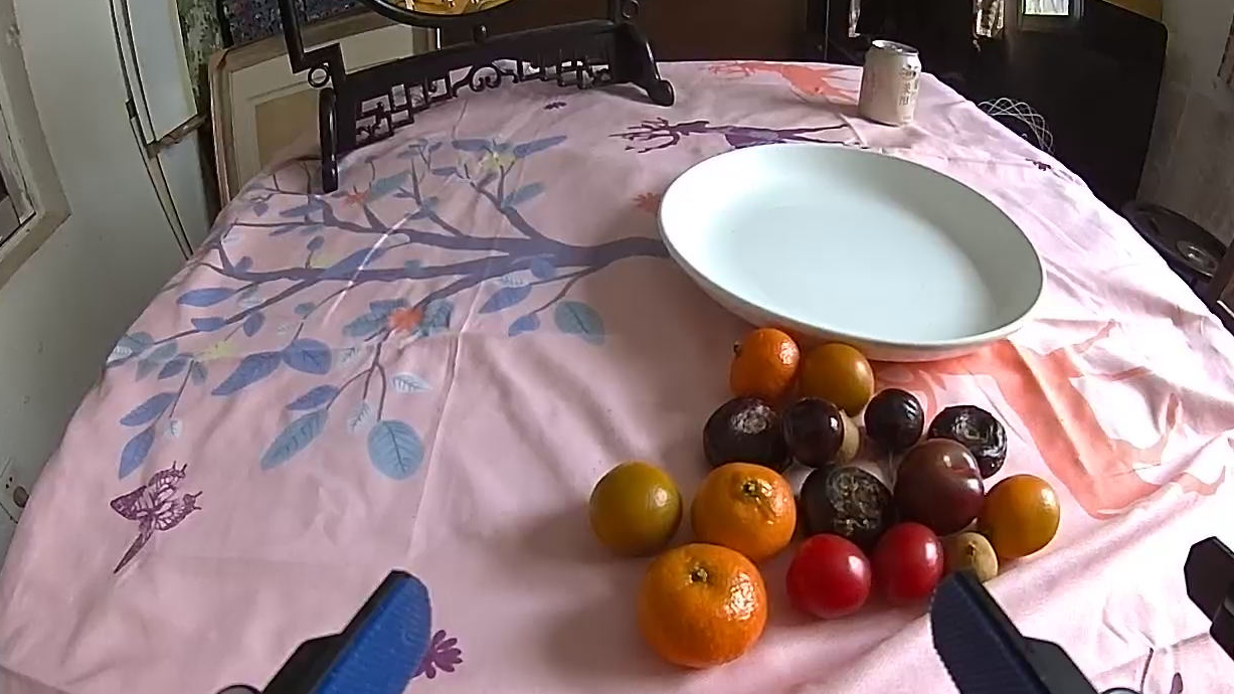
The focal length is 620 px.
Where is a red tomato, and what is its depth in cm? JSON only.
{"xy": [831, 578], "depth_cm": 21.2}
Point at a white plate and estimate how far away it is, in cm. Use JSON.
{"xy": [831, 242], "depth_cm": 40.8}
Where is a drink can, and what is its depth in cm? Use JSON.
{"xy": [887, 98], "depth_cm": 59.7}
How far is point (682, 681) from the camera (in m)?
0.202
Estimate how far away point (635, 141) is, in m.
0.537
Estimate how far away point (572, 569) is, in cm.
23.8
